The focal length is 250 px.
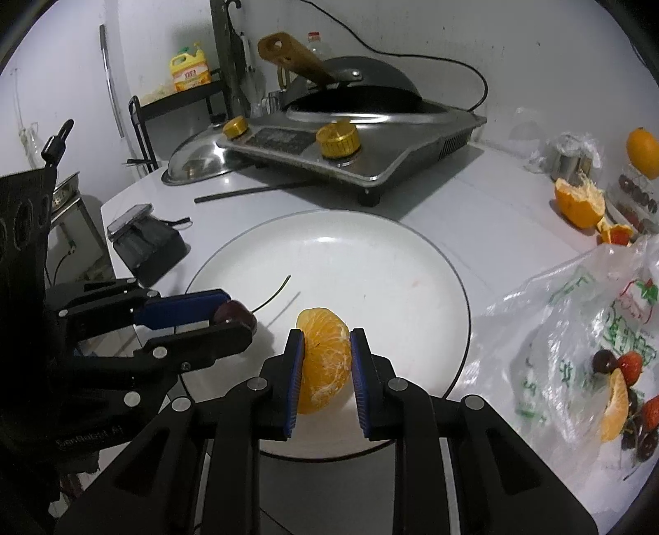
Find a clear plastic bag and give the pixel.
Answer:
[577,342]

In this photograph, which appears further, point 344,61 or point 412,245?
point 344,61

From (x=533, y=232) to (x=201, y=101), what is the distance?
1222 mm

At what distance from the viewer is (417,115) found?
0.263 metres

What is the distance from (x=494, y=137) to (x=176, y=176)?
2.380 ft

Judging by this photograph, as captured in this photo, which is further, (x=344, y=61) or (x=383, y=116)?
(x=344, y=61)

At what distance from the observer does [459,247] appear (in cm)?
21.7

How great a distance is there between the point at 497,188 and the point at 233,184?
408mm

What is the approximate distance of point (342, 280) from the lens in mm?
191

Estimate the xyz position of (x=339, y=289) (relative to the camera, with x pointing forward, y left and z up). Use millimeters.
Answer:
(186, -10, -15)

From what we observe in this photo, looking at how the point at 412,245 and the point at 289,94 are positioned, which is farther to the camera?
the point at 289,94

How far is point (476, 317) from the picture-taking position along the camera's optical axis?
0.498 feet

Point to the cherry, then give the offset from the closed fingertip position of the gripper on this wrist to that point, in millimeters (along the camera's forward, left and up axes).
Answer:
(232, 315), offset (0, 51, 12)

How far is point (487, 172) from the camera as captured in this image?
0.342 metres

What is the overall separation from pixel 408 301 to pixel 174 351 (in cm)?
14.6

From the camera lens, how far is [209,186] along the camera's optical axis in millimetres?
382

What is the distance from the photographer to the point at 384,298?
175 millimetres

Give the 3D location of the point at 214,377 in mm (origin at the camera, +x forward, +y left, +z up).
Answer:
(130, 66, -65)

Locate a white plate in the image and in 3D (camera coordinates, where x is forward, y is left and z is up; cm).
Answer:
[370,254], at (19.8, -3.6, 1.1)

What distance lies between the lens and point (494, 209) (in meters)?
0.262
